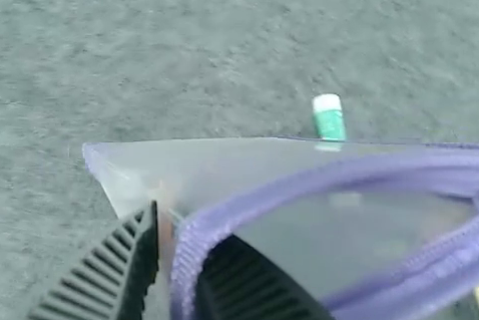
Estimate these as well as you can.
How far apart are the green-and-white glue stick at (328, 116) and the grey mat at (28, 22) in real space, point to point?
Answer:
Approx. 232 millimetres.
Determine the physical width of the green-and-white glue stick at (328, 116).
Answer:
Approx. 21 millimetres.
How far away from the viewer does the green-and-white glue stick at (328, 116) sit?
Answer:
Approx. 333 millimetres.
How far into the scene is the grey mat at (28, 22), counting from the camera?
Answer:
Approx. 336 millimetres.
